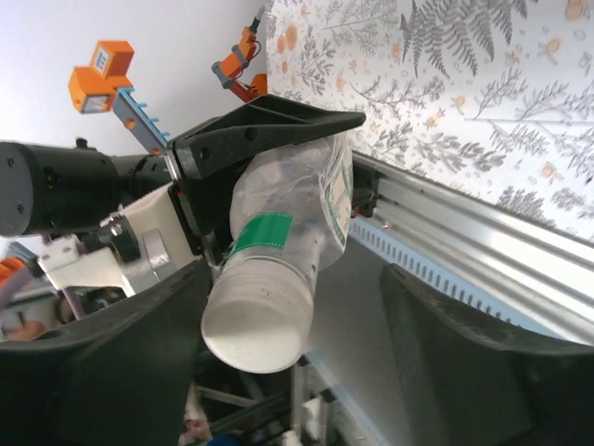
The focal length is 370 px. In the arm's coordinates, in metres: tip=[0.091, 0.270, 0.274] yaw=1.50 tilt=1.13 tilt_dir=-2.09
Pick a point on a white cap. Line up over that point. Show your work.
White cap: pixel (258, 313)
Spot straight below the gripper: (310, 264)
Gap right in the picture ≈ 0.021 m (measured in the arm's xy plane; from this camera angle, the point appears left of the landing spot)
Gap up in the picture ≈ 0.002 m
Picture right, in the arm's axes = (cos(yaw), sin(yaw)) = (cos(1.50), sin(1.50)) = (0.071, 0.997)
Picture up, in the arm's axes = (-sin(yaw), cos(yaw)) = (-0.997, 0.071)
Move = gap right × picture right + gap up × picture up = 0.021 × (0.071, 0.997) + 0.002 × (-0.997, 0.071) = (-0.001, 0.021) m
Goal = tip + move = (0.091, 0.270) + (-0.001, 0.021) = (0.090, 0.291) m
Distance to move = √((-0.001)² + 0.021²) = 0.021 m
Lined up already (within 0.02 m)? 0.021 ≥ 0.02, so no
